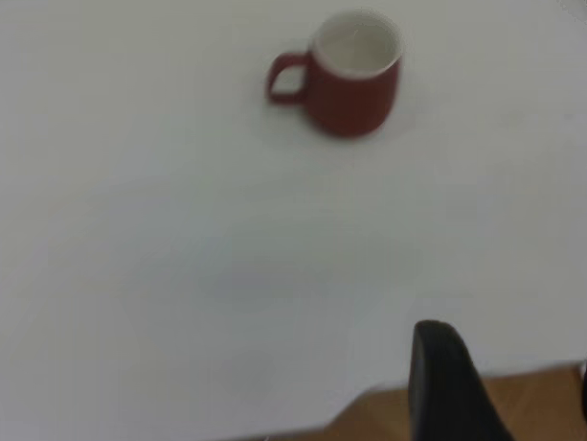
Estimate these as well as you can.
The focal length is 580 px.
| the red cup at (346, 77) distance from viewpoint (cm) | 49.6 |
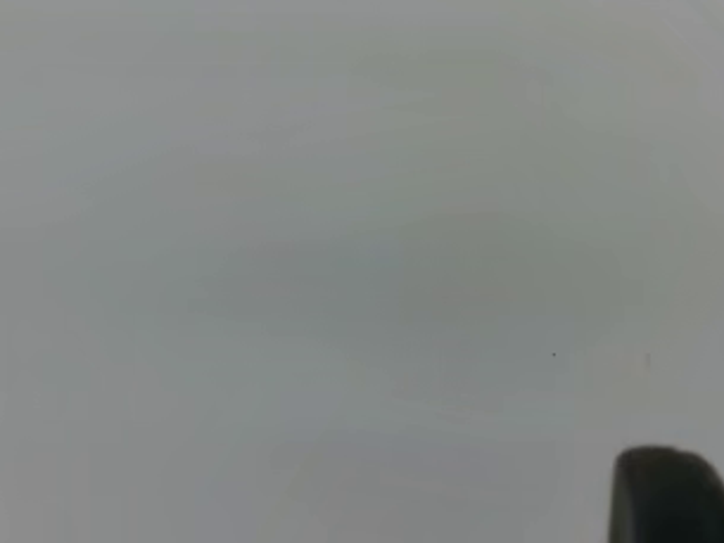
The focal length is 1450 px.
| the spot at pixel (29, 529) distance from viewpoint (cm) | 46.0 |
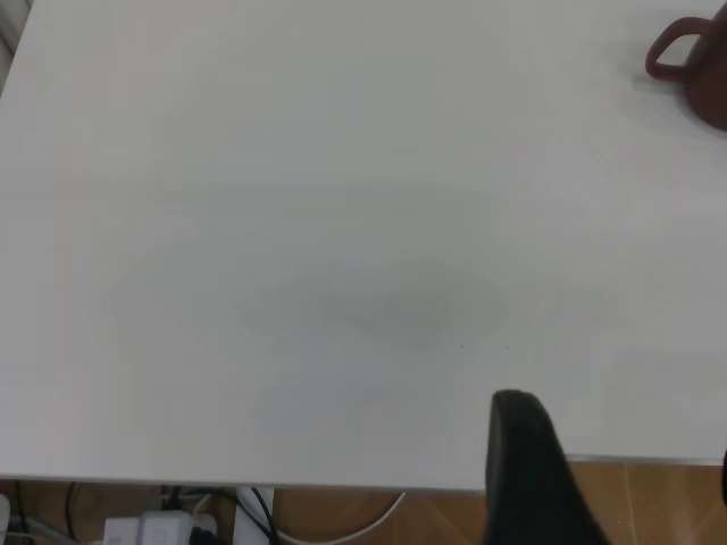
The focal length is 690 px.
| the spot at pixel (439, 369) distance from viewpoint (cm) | 47.5 |
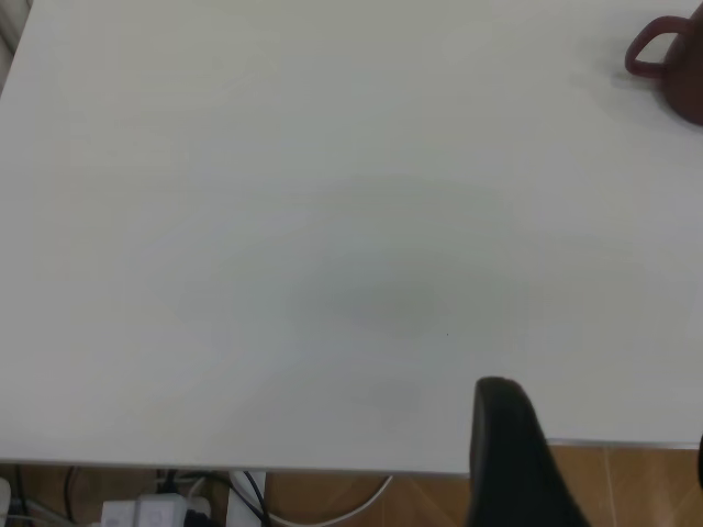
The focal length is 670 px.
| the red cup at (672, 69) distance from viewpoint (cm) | 55.1 |
